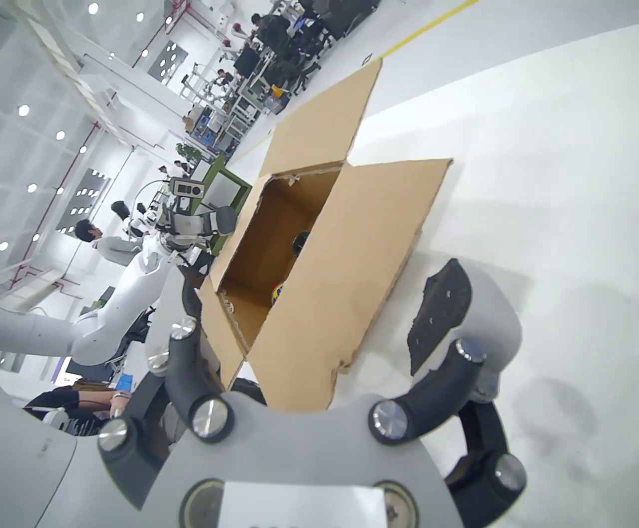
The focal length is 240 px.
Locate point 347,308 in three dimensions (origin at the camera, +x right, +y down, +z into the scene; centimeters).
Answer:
(2.9, 4.0, 18.7)

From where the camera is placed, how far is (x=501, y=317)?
69 mm

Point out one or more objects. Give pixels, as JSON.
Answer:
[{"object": "can", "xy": [278, 291]}]

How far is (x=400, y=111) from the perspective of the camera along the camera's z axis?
47.6 centimetres

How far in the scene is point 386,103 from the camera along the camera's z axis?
5.830 feet

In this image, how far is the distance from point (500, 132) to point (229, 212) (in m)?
0.46

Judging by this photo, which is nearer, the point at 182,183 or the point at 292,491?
the point at 292,491

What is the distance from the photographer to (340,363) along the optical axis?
175 mm

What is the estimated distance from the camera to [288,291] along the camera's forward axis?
0.24m

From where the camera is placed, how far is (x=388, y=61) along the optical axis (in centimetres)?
204.9

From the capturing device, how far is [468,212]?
11.37 inches

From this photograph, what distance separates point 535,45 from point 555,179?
1.47m

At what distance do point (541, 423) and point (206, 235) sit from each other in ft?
1.73

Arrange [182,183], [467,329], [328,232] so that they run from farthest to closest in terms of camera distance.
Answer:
1. [182,183]
2. [328,232]
3. [467,329]

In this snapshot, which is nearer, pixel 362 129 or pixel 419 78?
pixel 362 129

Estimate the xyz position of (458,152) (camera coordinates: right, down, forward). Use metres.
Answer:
(0.215, -0.151, 0.330)

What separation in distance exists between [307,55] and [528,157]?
4.76 m

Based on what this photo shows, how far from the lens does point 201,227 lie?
0.47 m
